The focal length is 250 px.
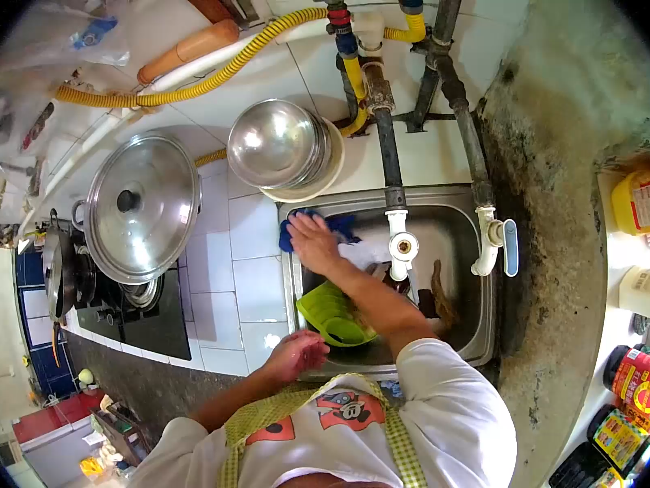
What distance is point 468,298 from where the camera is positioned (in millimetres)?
566

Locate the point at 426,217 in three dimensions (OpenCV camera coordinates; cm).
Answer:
(27.0, -7.2, 62.3)

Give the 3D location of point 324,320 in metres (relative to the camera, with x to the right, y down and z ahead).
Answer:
(-0.001, 0.164, 0.525)

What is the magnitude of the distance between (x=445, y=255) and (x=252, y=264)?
495 millimetres

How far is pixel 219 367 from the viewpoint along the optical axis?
58.1 centimetres

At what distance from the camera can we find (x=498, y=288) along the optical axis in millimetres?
461

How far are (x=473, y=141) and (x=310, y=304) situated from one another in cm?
43.0

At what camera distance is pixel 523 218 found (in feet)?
1.167

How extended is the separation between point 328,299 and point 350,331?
0.095 meters

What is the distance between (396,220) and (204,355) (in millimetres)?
620

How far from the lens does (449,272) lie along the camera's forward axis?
60.9cm

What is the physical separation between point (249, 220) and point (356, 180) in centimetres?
26.4

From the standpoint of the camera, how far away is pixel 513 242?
196mm

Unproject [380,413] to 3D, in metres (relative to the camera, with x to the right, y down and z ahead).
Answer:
(0.060, 0.181, 0.218)

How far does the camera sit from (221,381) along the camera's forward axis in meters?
0.344

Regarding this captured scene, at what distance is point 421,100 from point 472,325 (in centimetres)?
55.1

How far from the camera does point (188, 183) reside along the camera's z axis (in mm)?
403

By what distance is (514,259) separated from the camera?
0.194 m
